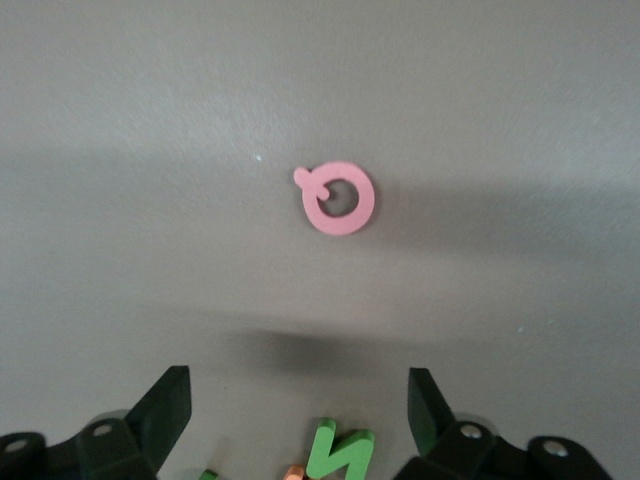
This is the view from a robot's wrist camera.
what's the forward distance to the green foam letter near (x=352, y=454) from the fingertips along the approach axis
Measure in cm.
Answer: 2.8 cm.
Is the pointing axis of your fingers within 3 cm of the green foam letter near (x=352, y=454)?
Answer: Nope.
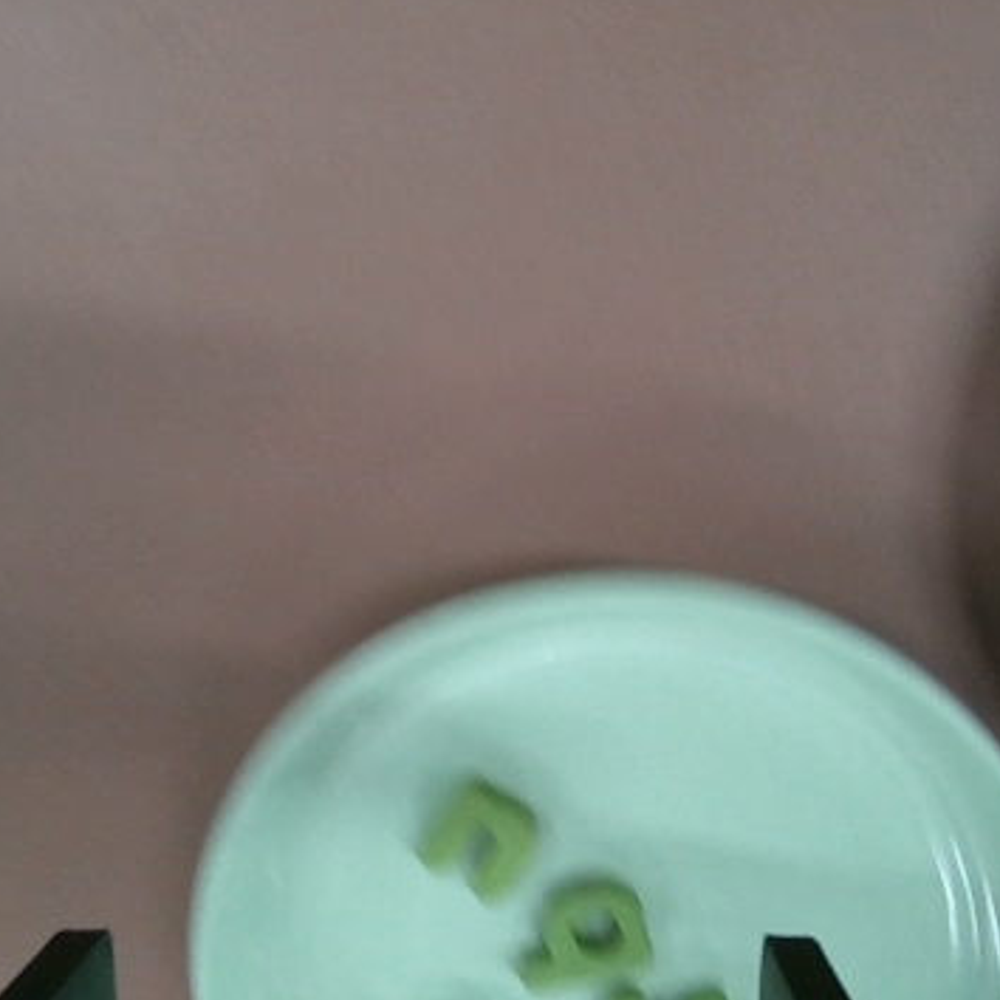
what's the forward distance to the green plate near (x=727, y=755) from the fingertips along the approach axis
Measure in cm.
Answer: 8.6 cm.
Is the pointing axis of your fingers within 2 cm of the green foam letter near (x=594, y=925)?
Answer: Nope.
